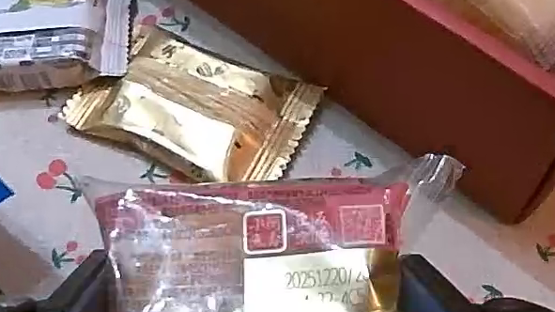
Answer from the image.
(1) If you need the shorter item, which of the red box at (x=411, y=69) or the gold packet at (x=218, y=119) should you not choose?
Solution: the red box
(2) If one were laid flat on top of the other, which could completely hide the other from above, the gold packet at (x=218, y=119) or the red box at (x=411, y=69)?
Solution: the red box
